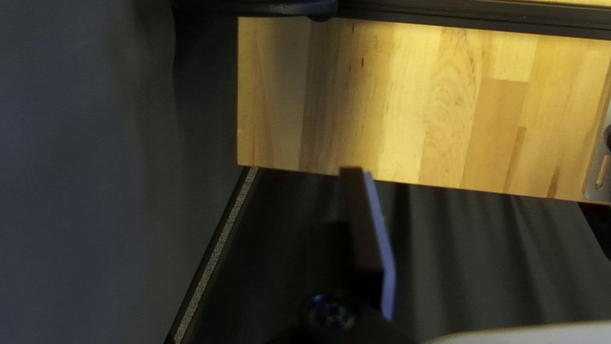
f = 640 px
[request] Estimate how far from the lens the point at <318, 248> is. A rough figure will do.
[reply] About 13 centimeters.
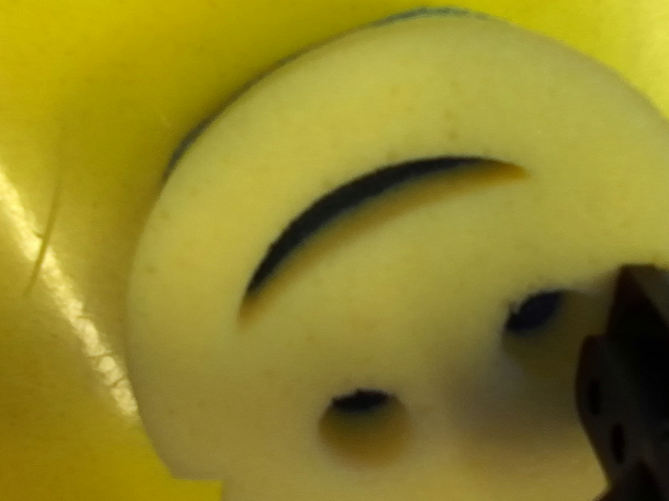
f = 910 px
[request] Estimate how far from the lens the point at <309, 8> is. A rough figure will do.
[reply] About 17 centimeters.
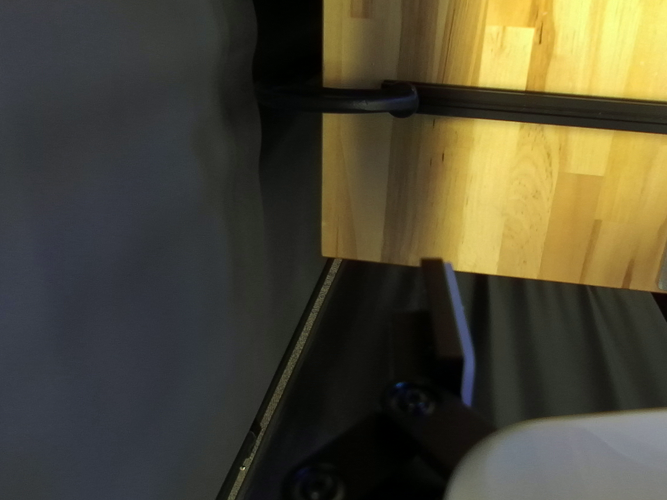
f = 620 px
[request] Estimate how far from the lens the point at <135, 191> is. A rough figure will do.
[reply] About 44 centimeters.
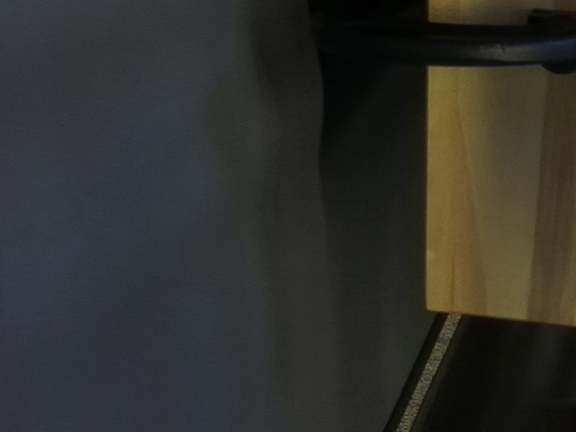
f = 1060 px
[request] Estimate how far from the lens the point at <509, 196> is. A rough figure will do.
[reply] About 51 centimeters.
